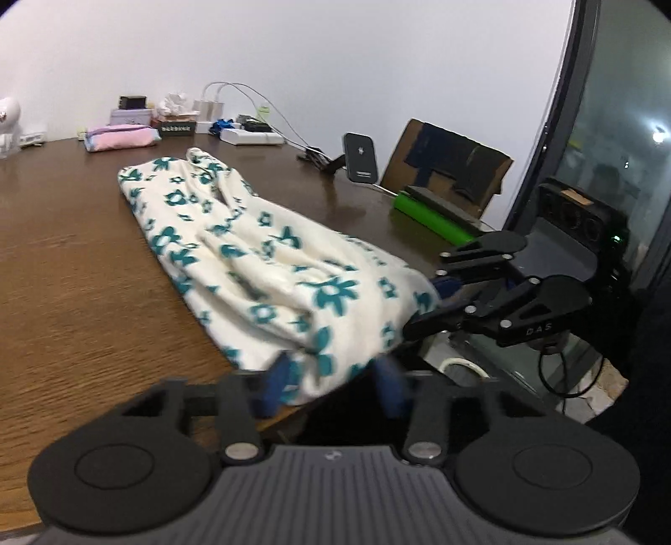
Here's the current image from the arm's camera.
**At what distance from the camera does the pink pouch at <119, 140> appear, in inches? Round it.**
Looks like 17 in.

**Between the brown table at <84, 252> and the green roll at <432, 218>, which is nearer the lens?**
The brown table is closer to the camera.

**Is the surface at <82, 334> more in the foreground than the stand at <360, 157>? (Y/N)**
Y

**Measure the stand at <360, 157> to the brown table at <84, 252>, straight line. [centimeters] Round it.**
My estimate is 43 cm.

